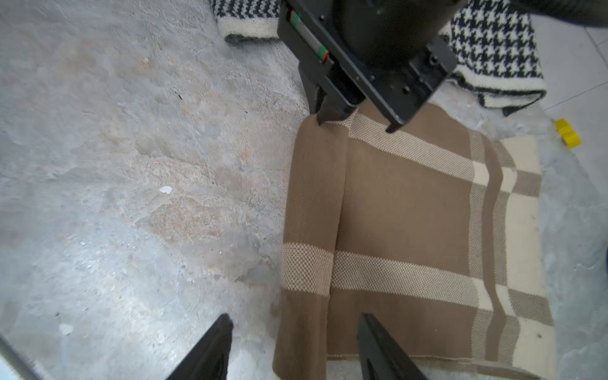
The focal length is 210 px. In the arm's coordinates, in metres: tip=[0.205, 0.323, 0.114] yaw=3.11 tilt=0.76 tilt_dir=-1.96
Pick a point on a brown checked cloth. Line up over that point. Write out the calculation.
Brown checked cloth: pixel (410, 239)
Spot straight below the gripper: (260, 288)
Offset right in the image ≈ 0.171 m
Offset up in the image ≈ 0.043 m
Image right, in the arm's axes = (cos(yaw), sin(yaw)) = (cos(3.11), sin(3.11)) = (-1.000, 0.032)
Image up, in the arm's axes = (-sin(yaw), cos(yaw)) = (-0.032, -1.000)
Move = offset right · image right + offset up · image up = 0.171 · (-1.000, 0.032) + 0.043 · (-0.032, -1.000) = (-0.172, -0.038) m
Goal = tip + move = (0.205, 0.323) + (-0.172, -0.038) = (0.033, 0.285) m
Length of the move = √((-0.172)² + (-0.038)²) = 0.176 m
Lined up before moving (within 0.02 m)? 0.176 ≥ 0.02, so no
